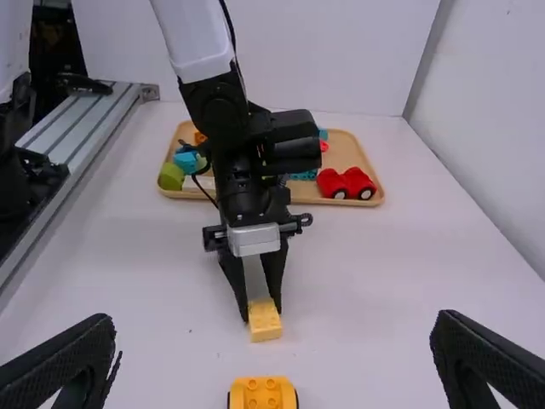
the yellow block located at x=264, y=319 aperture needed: 33 millimeters.
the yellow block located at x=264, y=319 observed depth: 347 millimeters.
